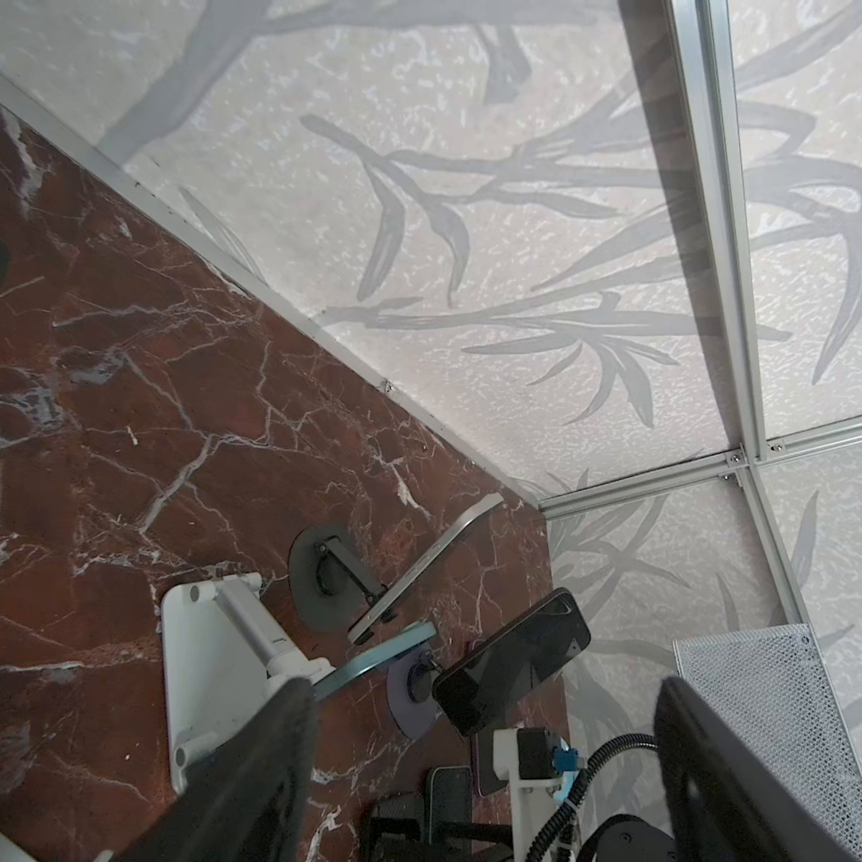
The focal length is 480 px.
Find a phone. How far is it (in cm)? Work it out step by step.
Pixel: (544, 638)
Opposite edges: (446, 715), (579, 612)
Span in the image = sqrt((579 - 446)**2 + (715 - 612)**2) = 168 px
Real span ~ 14.5 cm
Depth = focal length * real span / span in the image = 480 * 14.5 / 168 = 41.4 cm
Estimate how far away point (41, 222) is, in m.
0.29
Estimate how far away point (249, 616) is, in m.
0.29
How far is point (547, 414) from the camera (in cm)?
71.6
